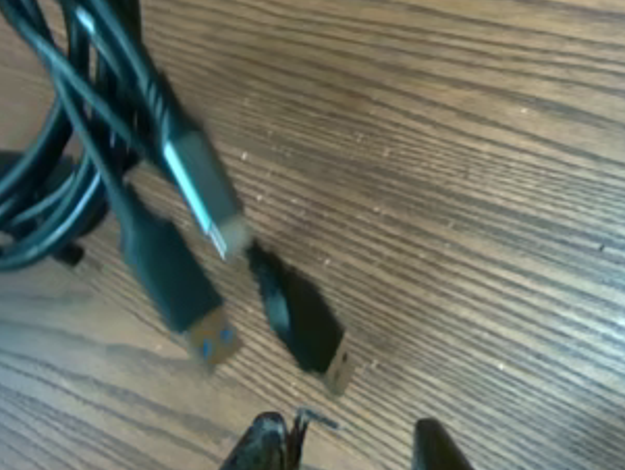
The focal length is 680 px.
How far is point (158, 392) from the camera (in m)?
0.265
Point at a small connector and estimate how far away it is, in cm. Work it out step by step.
Pixel: (173, 279)
Opposite edges: (151, 294), (198, 264)
Size in pixels = √((198 - 151)² + (294 - 264)²) = 56 px
True size ≈ 1.3 cm
Distance = focal length × true size / size in pixels = 680 × 1.3 / 56 = 15.8 cm
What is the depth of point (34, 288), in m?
0.323
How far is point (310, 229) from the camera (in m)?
0.241
